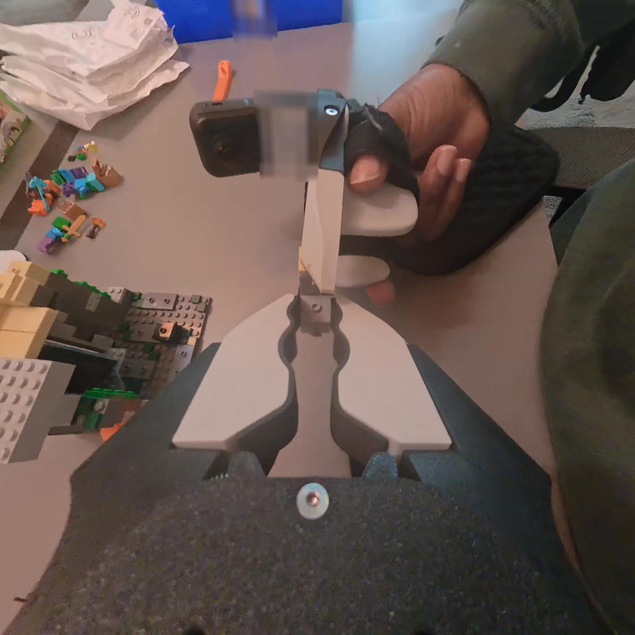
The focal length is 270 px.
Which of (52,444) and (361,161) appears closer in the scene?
(361,161)

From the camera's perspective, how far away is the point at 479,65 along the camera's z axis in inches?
6.22

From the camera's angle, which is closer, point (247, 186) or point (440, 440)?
point (440, 440)

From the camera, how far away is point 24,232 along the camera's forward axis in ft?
1.051

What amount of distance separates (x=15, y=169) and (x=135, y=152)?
0.598 feet

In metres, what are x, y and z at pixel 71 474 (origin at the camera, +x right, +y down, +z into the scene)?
(-0.198, 0.126, 0.214)

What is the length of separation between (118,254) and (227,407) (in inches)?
11.99

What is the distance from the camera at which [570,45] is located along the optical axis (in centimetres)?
16.2

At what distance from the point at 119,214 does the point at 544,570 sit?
411 mm

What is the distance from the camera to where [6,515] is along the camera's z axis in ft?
0.684

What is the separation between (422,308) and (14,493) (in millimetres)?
363

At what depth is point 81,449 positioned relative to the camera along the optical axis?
0.219 meters

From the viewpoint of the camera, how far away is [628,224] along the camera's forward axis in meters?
0.176

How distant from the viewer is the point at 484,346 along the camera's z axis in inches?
8.13

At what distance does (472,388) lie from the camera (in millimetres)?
197

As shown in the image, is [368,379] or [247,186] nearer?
[368,379]

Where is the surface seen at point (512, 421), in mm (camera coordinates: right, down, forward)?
(136, 73, 186)

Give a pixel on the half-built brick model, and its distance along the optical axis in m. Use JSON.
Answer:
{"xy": [103, 343], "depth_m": 0.234}
